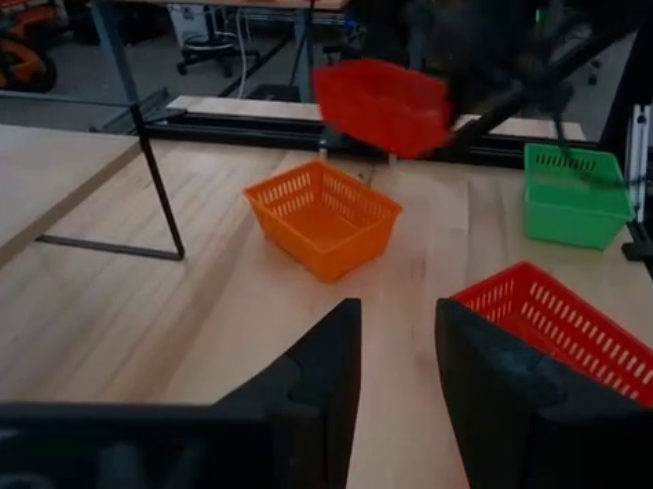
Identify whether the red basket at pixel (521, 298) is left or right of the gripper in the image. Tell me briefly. right
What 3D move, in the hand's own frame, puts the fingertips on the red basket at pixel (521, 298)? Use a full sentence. Move the gripper 144 mm to the right, 144 mm down and 301 mm forward.
